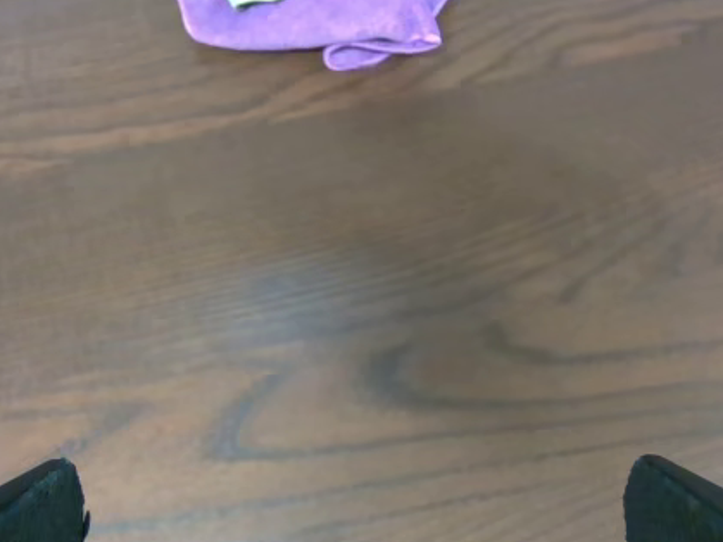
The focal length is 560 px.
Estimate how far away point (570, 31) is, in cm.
42.9
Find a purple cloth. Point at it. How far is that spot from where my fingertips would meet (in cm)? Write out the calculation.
Where the fingertips would meet: pixel (344, 501), depth ≈ 9.5 cm
Purple cloth: pixel (368, 23), depth ≈ 38.3 cm
Ahead = object depth - fingertip depth = 38.3 - 9.5 = 28.8 cm
Right of the fingertips ≈ 1.6 cm
Down from the fingertips ≈ -22.1 cm
Total distance = sqrt(ahead^2 + right^2 + down^2) = sqrt(28.8^2 + 1.6^2 + (-22.1)^2) = 36.3 cm
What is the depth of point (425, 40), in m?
0.386
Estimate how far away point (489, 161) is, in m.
0.383
